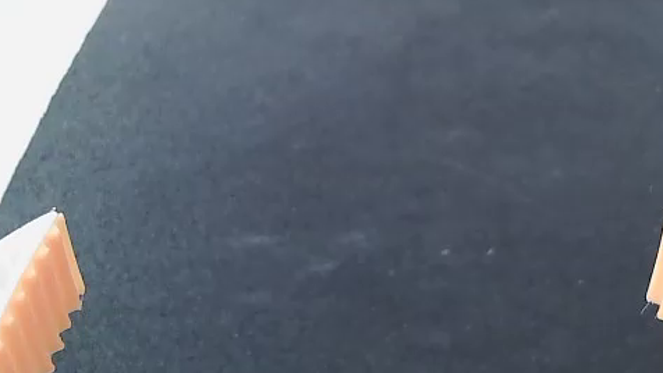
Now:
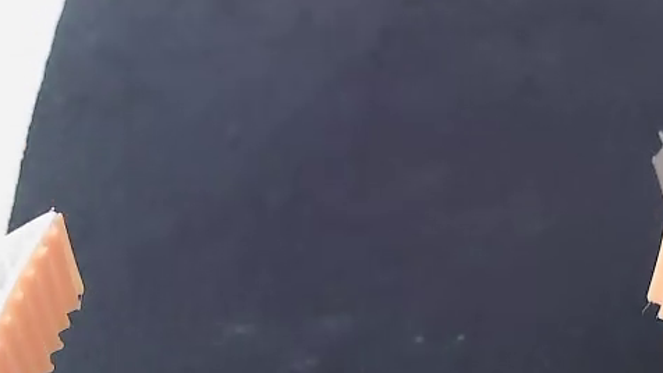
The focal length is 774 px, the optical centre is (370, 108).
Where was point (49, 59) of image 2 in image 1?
[77, 54]
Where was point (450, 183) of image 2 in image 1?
[470, 139]
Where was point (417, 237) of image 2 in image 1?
[438, 175]
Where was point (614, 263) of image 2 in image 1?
[640, 200]
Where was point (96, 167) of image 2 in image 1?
[116, 121]
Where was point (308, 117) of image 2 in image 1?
[330, 93]
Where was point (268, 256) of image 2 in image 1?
[284, 185]
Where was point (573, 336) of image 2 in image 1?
[604, 253]
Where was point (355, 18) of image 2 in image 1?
[378, 33]
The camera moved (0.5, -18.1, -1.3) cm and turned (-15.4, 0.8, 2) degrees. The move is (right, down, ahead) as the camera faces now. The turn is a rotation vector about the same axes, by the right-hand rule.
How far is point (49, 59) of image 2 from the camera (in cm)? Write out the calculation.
In image 1: (77, 54)
Lens distortion: too large to triangulate
Depth ≈ 66.9 cm
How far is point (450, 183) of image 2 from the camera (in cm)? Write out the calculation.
In image 1: (470, 139)
Lens distortion: small
Corrected for the turn = (470, 139) rotated by (15.4, -0.8, -2) degrees = (459, -76)
Parallax in y = -76 - 183 = -259 px
Pixels from centre = -76 - 108 = -184 px
Depth = (focal length * move down - pixels from centre * move ahead) / parallax = (774 * (-18.1) - (-184) * (-1.3)) / (-259) = (-14009.4 - 239.2) / (-259) = -14248.6 / (-259) = 55.0 cm
